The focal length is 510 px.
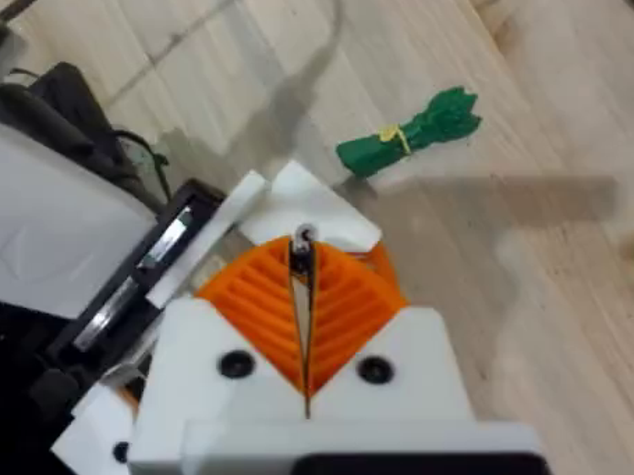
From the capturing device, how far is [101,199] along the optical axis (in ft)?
0.591

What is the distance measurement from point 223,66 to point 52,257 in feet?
0.854

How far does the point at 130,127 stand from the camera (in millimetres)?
417

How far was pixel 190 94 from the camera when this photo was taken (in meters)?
0.404

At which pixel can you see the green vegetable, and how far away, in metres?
(414, 131), 0.352 metres

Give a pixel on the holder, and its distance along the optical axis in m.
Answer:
(310, 206), 0.220 m

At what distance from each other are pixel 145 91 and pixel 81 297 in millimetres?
261

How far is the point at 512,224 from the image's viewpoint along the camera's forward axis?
0.368 metres

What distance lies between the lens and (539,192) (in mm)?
362

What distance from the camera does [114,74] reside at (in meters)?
0.415

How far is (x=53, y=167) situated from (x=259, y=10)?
27.3cm

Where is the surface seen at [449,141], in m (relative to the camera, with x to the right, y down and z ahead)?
(0.095, -0.069, 0.370)

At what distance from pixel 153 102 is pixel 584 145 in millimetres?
324

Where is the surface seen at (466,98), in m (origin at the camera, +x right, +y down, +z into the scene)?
(0.098, -0.092, 0.337)

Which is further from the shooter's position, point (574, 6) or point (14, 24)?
point (14, 24)

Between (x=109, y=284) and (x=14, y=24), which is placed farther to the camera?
(x=14, y=24)

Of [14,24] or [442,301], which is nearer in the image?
[442,301]

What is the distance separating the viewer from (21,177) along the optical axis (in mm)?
157

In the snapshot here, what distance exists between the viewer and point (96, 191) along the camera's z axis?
0.583ft
